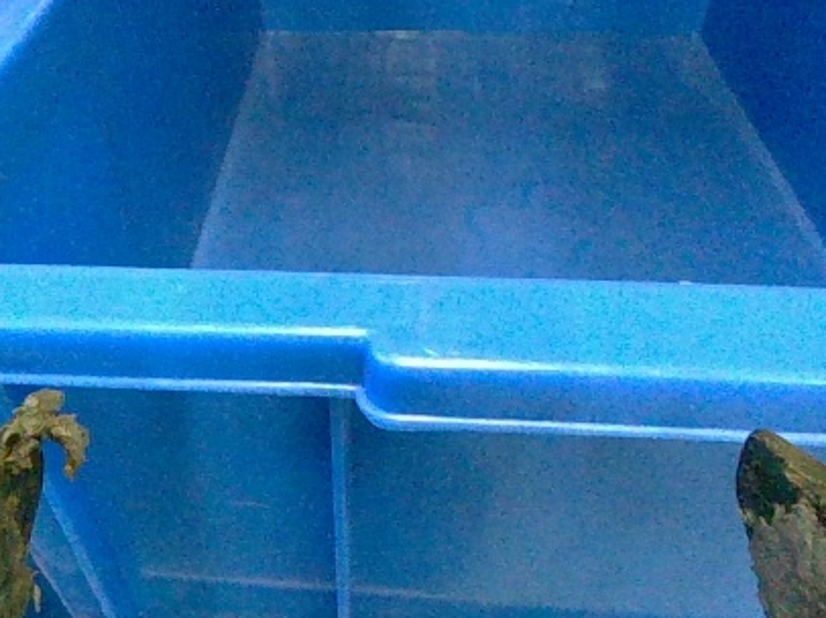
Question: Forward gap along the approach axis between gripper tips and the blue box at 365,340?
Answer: 3.2 cm

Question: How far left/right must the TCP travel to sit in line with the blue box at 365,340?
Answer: left: 0.1 cm

